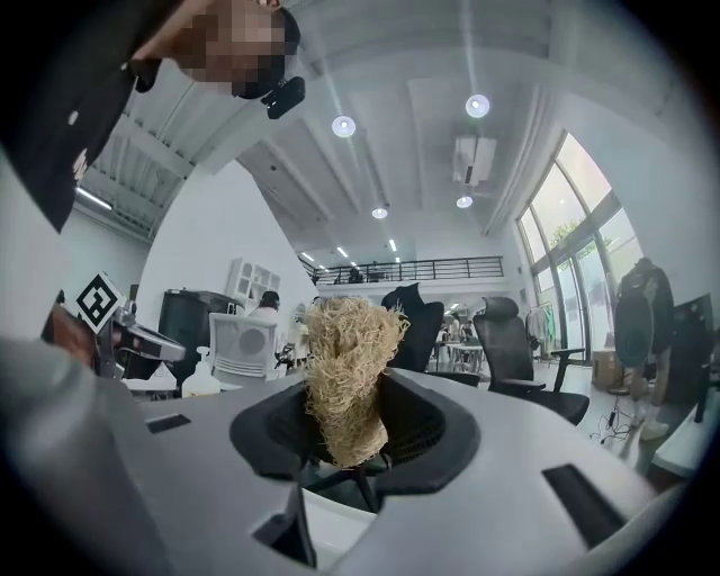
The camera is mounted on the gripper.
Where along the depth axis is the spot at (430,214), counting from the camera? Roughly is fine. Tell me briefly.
Measured from the camera, the spot at (430,214) is 6.2m away.
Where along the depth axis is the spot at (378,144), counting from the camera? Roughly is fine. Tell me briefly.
Measured from the camera, the spot at (378,144) is 4.0m away.
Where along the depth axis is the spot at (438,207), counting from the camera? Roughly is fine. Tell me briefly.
Measured from the camera, the spot at (438,207) is 5.9m away.
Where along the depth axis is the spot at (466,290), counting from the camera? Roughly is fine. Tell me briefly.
Measured from the camera, the spot at (466,290) is 5.0m away.
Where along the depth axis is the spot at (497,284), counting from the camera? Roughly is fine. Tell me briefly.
Measured from the camera, the spot at (497,284) is 4.6m away.
